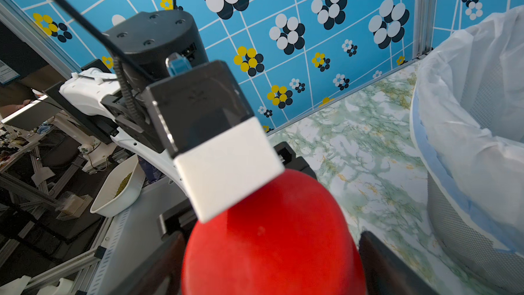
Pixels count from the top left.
For the white bag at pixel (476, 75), what's the left/right correction for the gripper?
A: 27.9 centimeters to the left B: 27.9 centimeters to the right
Answer:
B
Would you say the end effector should go up or down, in its camera view, to point directly at the white bag?
A: up B: down
Answer:
A
how far away is the white bag from the camera in this shot
A: 81.7 centimeters B: 46.2 centimeters C: 26.2 centimeters D: 14.8 centimeters
Answer:
C
